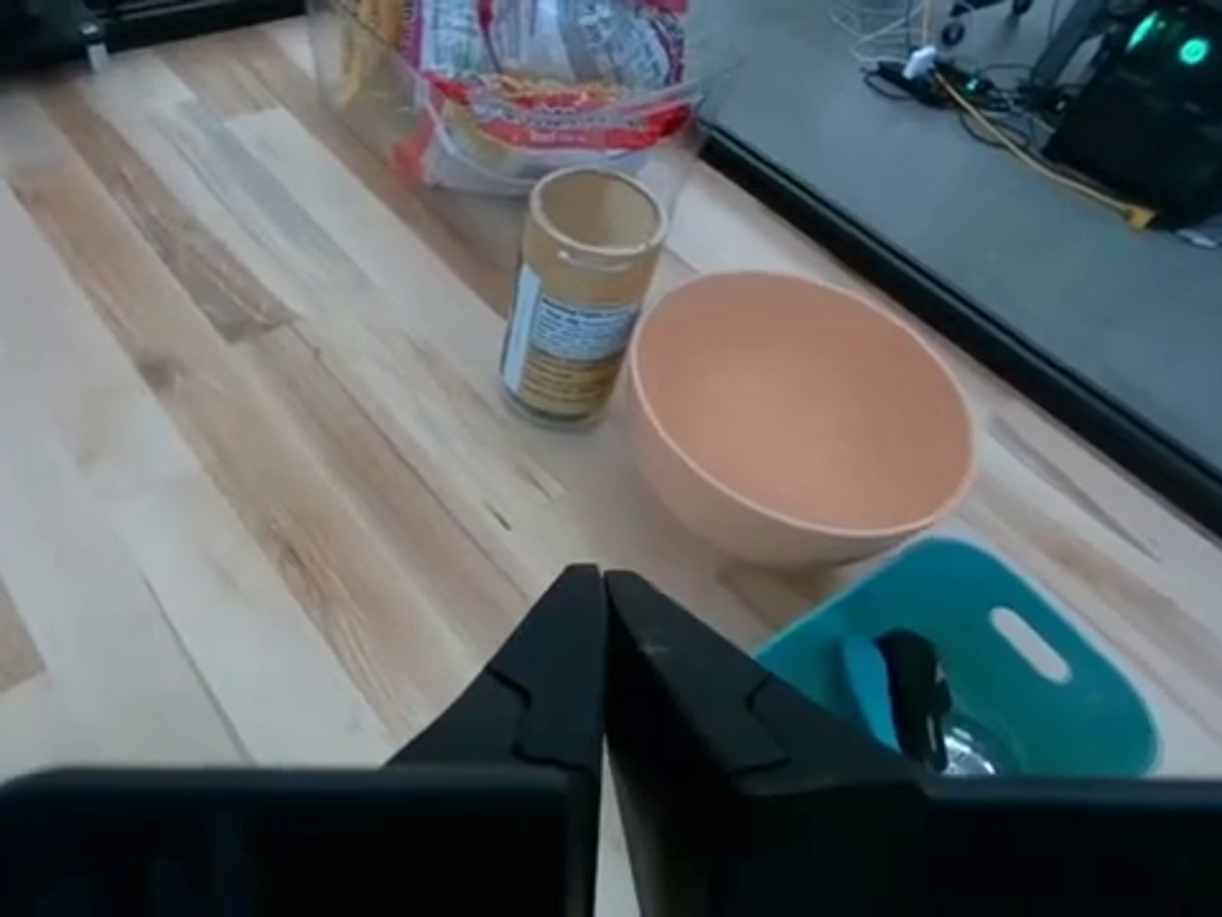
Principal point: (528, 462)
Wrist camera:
<question>With axes x right, y down, z forward, give the vector in inches that goes from the camera to the small round jar.</question>
<answer>[0.8, -2.7, 13.3]</answer>
